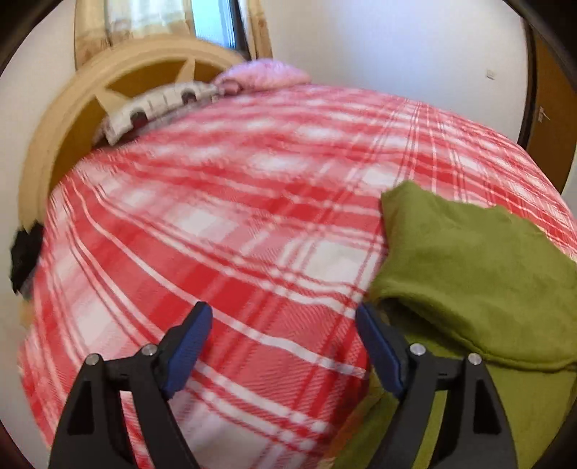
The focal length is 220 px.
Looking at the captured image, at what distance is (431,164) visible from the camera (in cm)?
29.1

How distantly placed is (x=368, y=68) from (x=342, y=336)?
2.20 metres

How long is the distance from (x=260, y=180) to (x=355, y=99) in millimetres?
706

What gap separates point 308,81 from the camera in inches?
45.72

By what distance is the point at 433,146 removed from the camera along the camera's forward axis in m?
0.34

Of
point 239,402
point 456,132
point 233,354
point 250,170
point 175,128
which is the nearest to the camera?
point 239,402

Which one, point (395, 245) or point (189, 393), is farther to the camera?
point (395, 245)

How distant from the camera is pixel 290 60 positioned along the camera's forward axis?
156.2 cm

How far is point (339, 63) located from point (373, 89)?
0.40m

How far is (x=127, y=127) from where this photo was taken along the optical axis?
592mm

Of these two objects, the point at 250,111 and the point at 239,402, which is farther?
the point at 250,111

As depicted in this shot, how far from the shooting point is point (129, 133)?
24.61 inches

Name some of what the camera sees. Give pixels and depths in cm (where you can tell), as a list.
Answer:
- garment [476, 267]
- red plaid blanket [234, 224]: 23.4 cm
- pink pillow [263, 72]: 95.7 cm
- patterned pillow [155, 105]: 65.9 cm
- cream headboard [83, 108]

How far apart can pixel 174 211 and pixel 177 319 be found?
15.8 centimetres

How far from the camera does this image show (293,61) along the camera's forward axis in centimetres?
159.7

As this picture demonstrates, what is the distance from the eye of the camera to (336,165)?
31.1 cm

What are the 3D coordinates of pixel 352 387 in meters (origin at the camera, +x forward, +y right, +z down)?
(0.109, 0.043, 0.086)

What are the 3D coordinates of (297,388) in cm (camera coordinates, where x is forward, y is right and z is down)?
(11.4, 0.9, 8.7)
